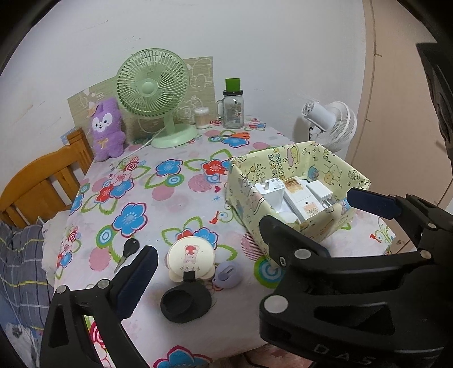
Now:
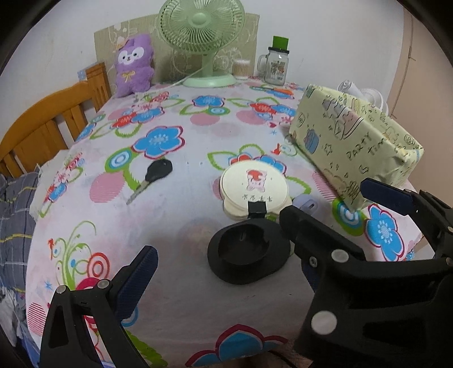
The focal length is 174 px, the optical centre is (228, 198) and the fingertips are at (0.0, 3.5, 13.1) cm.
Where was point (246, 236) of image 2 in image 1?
[181, 295]
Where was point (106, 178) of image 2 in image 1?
[98, 252]
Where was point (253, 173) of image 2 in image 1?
[189, 248]
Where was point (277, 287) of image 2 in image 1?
[201, 326]
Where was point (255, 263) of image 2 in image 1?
[185, 312]
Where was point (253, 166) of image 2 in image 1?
[190, 242]
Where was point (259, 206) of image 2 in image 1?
[190, 274]
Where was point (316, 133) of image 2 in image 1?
[240, 204]
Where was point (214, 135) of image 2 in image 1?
[168, 211]
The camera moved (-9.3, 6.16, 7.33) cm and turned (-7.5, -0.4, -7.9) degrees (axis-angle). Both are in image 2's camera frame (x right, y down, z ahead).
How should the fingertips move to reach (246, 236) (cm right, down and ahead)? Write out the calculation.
Match in image 1: (181, 295)
Lens distortion: too large to triangulate
Depth ~ 14.4 cm
Right of the camera ~ 1.5 cm
Down from the camera ~ 3.3 cm
Offset = (right, down, depth) - fingertips = (1.5, 3.3, 14.4) - (0.0, 3.5, 13.1) = (1.5, -0.2, 1.3) cm
Between the fingers? maybe
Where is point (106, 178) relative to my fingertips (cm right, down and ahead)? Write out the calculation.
Match in image 1: (98, 252)
Lens distortion: too large to triangulate
Depth ~ 18.9 cm
Right of the camera ~ -16.1 cm
Down from the camera ~ -2.6 cm
Offset = (right, down, depth) - fingertips = (-16.1, -2.6, 18.9) - (0.0, 3.5, 13.1) = (-16.1, -6.1, 5.8) cm
Between the fingers? no
